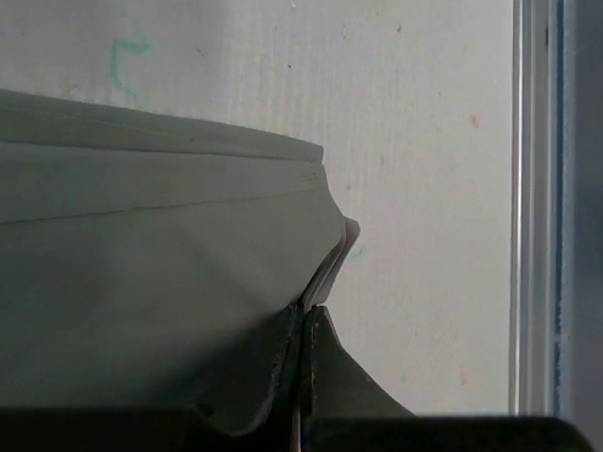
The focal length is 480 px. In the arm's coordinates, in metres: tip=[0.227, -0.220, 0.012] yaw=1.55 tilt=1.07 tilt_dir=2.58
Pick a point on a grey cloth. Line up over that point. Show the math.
Grey cloth: at (116, 244)
Spot straight below the gripper: (293, 311)
Offset right in the image ≈ -0.056 m
Offset up in the image ≈ 0.022 m
Image right, in the arm's axes = (cos(yaw), sin(yaw)) = (cos(1.55), sin(1.55)) = (0.021, 1.000)
Image up, in the arm's axes = (-sin(yaw), cos(yaw)) = (-1.000, 0.021)
Move = offset right × image right + offset up × image up = -0.056 × (0.021, 1.000) + 0.022 × (-1.000, 0.021) = (-0.023, -0.056) m
Goal = tip + move = (0.227, -0.220) + (-0.023, -0.056) = (0.204, -0.276) m
Length of the move = √((-0.023)² + (-0.056)²) = 0.061 m
Lined up already (within 0.02 m)? 0.061 ≥ 0.02, so no
